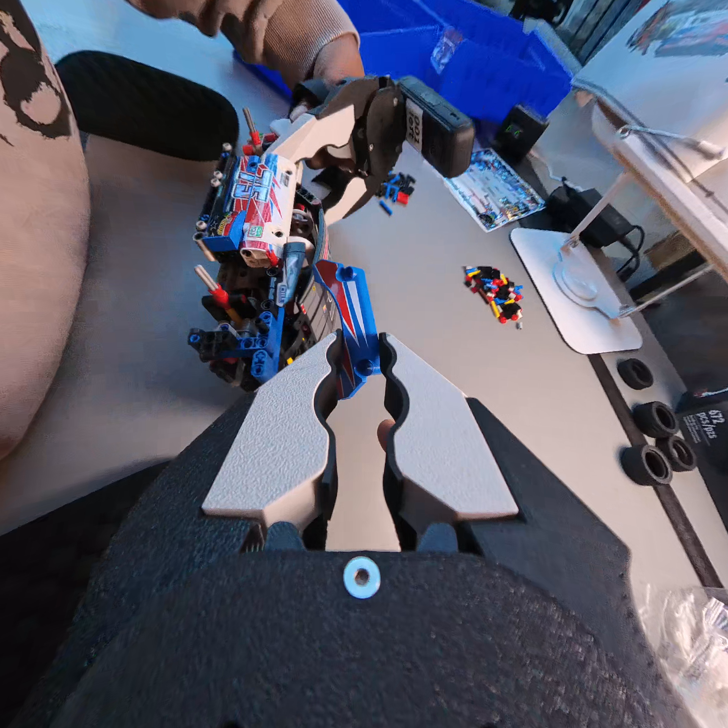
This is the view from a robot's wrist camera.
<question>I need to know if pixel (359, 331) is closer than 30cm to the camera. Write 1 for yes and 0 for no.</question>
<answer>1</answer>
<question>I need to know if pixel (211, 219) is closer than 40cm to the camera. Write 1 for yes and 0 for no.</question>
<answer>1</answer>
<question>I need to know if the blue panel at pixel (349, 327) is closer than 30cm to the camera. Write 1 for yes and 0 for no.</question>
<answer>1</answer>
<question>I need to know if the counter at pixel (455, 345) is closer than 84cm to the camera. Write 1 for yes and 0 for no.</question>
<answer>1</answer>
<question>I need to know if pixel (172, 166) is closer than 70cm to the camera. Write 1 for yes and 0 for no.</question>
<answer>1</answer>
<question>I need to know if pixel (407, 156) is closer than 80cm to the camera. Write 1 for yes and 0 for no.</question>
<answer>1</answer>
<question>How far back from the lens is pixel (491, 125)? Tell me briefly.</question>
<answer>It's 63.6cm away.</answer>
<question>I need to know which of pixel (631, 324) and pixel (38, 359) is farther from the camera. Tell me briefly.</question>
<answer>Pixel (631, 324) is the farther one.</answer>
